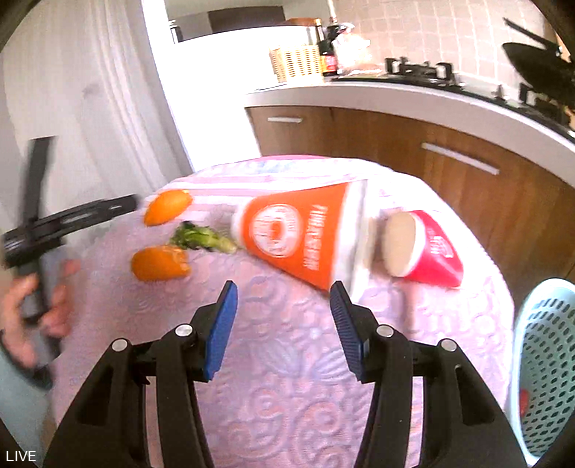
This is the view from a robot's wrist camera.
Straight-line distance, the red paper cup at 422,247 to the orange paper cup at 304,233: 8.6 cm.
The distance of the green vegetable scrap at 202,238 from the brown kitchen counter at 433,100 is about 38.8 cm.
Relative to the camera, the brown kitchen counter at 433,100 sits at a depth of 25.4 cm.
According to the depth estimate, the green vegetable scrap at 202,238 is 24.0 cm from the camera.
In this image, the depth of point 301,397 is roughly 12.4 cm.
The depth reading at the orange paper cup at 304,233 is 16.5 cm.
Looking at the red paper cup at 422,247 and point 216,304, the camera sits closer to point 216,304.
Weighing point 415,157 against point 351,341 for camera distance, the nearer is point 351,341.
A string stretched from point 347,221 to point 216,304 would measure 10.0 cm.
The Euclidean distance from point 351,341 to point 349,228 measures 8.5 cm.
